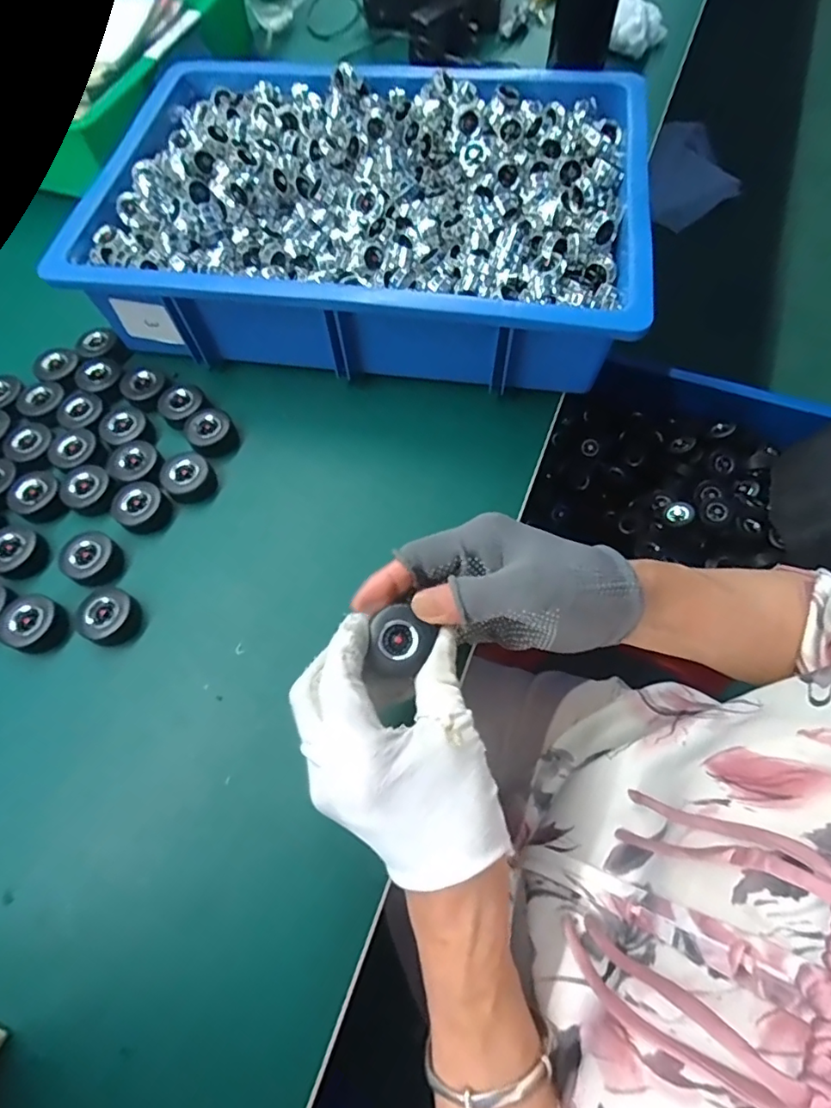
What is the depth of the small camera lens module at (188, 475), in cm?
42.6
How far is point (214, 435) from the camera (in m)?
0.433
